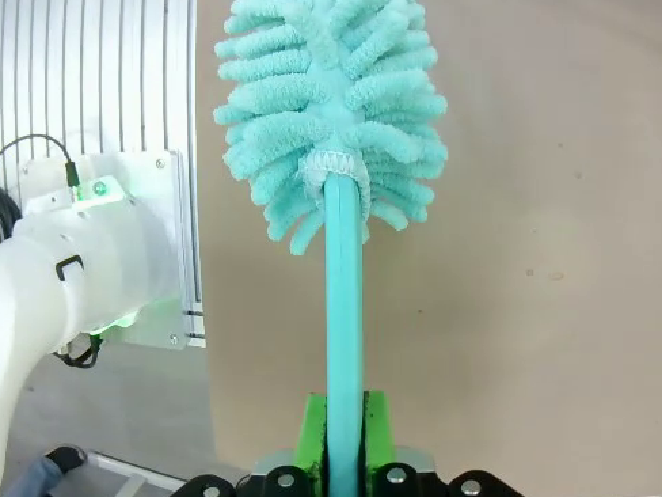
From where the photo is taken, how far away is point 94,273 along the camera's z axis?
1.401ft

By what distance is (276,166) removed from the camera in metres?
0.139

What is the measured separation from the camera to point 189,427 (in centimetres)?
150.7

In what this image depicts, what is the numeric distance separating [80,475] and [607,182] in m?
2.115

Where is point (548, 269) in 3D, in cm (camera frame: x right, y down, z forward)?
(16.7, 1.4, 35.1)

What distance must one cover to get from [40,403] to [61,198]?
153.3cm

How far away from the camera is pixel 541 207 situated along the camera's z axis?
1.116 ft

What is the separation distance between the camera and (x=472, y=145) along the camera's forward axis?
33.9cm

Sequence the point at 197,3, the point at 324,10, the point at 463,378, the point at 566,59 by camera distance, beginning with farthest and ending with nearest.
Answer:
1. the point at 463,378
2. the point at 197,3
3. the point at 566,59
4. the point at 324,10

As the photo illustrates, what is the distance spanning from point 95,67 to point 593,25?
1.703 ft

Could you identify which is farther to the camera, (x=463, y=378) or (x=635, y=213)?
(x=463, y=378)

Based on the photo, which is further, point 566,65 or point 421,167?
point 566,65

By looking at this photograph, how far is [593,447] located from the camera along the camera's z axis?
37.9 centimetres

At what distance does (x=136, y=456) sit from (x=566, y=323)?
5.568 ft

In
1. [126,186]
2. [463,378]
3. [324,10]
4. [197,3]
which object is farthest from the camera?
[126,186]

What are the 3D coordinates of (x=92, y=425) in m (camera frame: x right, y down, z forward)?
(-0.894, 0.657, 1.602)

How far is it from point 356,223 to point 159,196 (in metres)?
0.453

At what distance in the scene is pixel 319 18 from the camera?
0.459ft

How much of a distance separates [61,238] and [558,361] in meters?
0.453

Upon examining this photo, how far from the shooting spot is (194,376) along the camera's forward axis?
1.443 metres

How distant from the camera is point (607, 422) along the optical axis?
0.370 m

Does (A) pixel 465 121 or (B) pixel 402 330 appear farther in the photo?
(B) pixel 402 330

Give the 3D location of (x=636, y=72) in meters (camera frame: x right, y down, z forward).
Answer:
(0.229, -0.135, 0.301)
